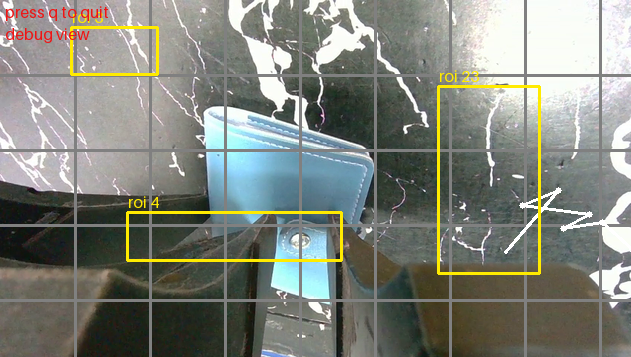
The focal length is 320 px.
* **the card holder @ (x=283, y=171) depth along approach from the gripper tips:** 0.4 inches
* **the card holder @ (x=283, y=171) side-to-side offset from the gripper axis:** Left by 0.2 inches
